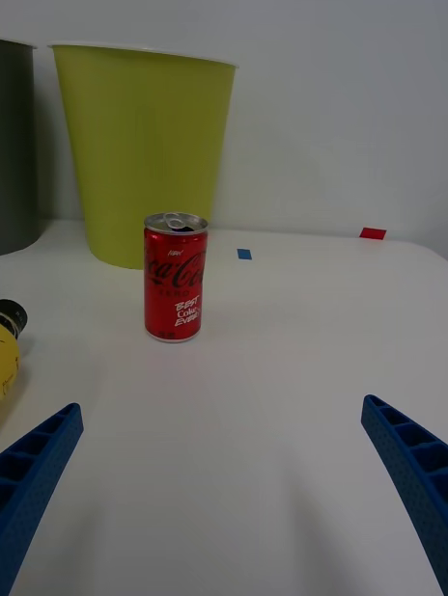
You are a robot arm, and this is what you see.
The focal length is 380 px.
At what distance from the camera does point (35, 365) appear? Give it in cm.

29.6

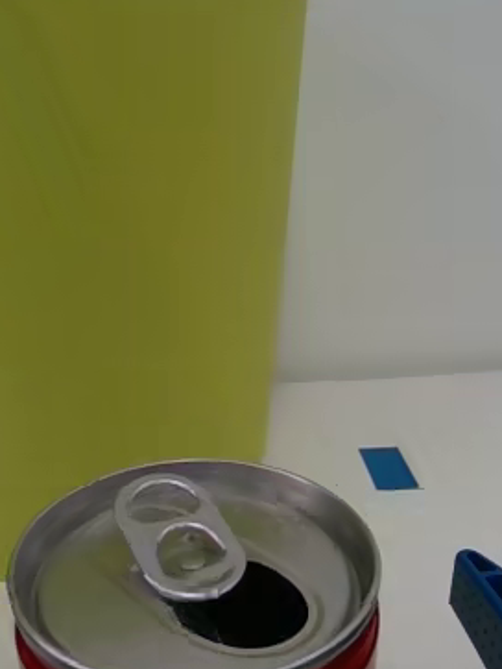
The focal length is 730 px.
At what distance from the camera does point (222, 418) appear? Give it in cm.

26.8

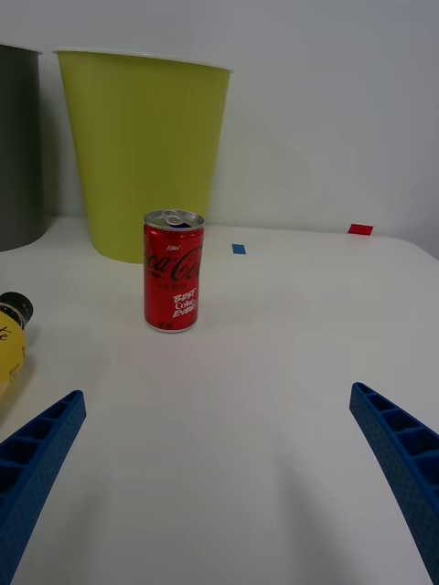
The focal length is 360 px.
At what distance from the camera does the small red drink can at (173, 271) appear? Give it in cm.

30.4

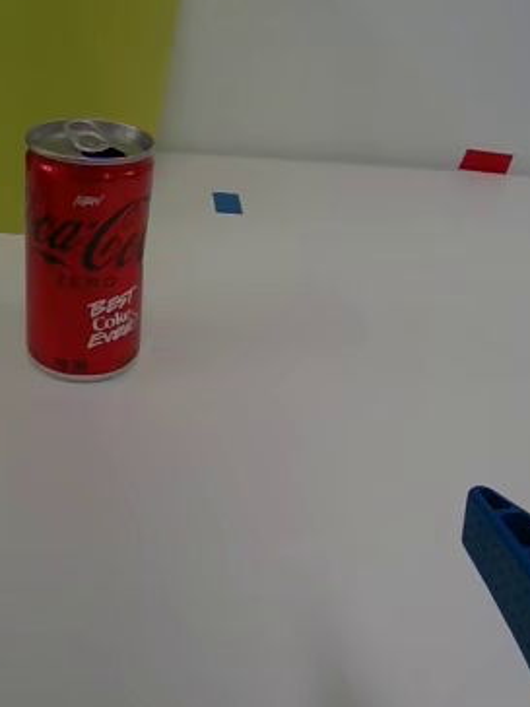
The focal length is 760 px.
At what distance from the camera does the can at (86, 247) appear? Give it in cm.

29.5

